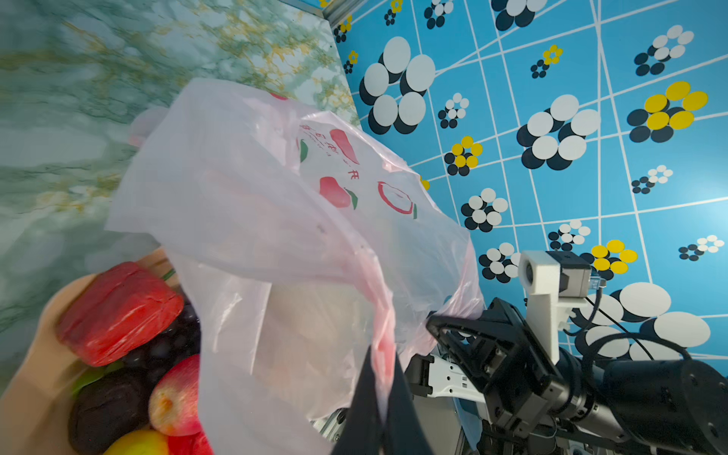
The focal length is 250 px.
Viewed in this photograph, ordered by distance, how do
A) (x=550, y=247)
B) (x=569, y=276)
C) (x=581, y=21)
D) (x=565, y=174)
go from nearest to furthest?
1. (x=569, y=276)
2. (x=581, y=21)
3. (x=565, y=174)
4. (x=550, y=247)

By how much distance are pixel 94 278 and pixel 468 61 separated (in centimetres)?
68.1

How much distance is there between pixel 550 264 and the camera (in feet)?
0.700

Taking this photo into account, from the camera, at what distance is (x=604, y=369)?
0.765 ft

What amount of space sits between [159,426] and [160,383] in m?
0.030

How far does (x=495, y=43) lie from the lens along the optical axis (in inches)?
21.31

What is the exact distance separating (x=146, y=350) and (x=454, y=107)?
65.8cm

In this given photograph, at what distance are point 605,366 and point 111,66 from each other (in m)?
0.607

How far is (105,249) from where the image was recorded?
273 mm

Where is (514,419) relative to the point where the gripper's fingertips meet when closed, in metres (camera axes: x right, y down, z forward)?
(0.113, 0.114, 0.121)

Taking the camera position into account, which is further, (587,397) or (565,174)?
(565,174)

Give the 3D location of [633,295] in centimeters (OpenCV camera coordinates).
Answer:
(55.0, 17.5, 55.4)

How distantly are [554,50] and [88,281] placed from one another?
29.21 inches

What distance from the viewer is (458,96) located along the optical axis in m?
0.608

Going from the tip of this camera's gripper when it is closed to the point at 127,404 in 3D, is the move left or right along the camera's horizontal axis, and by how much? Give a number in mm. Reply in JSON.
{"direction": "left", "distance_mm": 218}

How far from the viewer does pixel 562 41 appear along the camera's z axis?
488mm

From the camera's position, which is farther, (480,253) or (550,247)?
(480,253)

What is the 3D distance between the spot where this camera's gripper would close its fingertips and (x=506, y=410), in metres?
0.193

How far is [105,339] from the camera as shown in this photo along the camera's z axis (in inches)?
8.01

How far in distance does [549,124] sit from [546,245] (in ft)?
0.862

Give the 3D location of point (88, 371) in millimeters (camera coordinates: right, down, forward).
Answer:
(-260, 134, 227)

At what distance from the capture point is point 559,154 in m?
0.543

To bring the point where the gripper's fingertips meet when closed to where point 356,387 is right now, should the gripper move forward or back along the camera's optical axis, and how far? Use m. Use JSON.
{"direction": "back", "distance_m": 0.023}

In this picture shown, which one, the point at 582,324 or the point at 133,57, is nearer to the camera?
the point at 133,57

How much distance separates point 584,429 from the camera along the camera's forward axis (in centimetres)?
26.0

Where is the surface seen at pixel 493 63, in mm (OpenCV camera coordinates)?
(246, -299, 553)

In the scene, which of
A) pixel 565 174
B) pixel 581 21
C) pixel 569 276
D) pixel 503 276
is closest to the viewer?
pixel 569 276
